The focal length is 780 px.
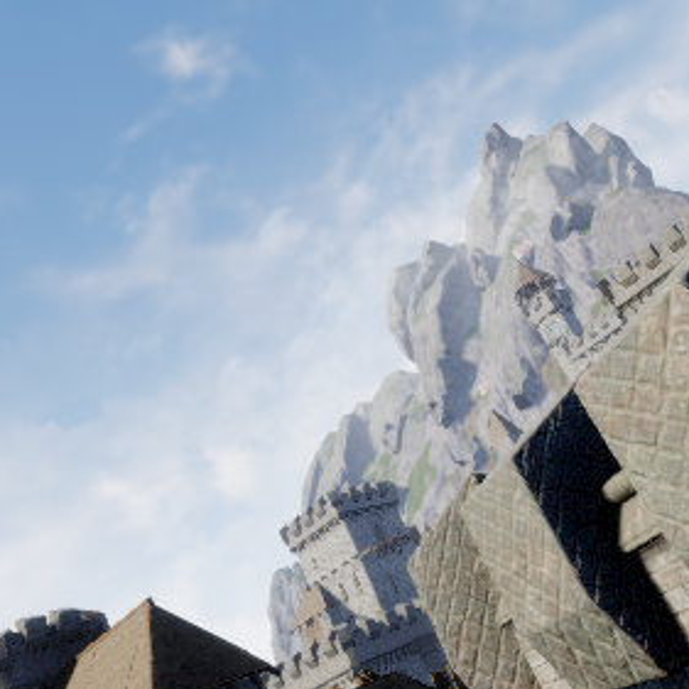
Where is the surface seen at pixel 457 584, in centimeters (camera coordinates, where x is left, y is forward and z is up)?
(-120, 879, -254)

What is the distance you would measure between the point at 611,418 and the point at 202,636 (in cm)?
4017

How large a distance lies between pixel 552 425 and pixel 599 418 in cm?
145

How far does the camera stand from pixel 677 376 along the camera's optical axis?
14.6 feet

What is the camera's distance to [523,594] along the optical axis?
6840 millimetres

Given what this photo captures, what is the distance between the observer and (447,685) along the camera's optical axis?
141 feet

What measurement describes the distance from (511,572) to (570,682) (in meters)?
1.02

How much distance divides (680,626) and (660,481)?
5.61 ft

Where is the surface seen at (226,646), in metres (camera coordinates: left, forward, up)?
(6.09, 41.40, -15.16)

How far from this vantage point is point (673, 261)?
6779 centimetres

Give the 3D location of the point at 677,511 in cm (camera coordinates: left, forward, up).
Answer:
(-194, 478, -95)

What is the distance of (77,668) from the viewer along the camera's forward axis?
4696 centimetres

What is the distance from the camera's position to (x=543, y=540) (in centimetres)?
629

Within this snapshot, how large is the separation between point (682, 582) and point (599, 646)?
887 millimetres

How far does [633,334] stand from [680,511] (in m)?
1.06

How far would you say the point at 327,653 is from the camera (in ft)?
257

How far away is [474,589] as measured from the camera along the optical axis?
8.69m

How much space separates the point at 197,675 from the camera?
38828 millimetres
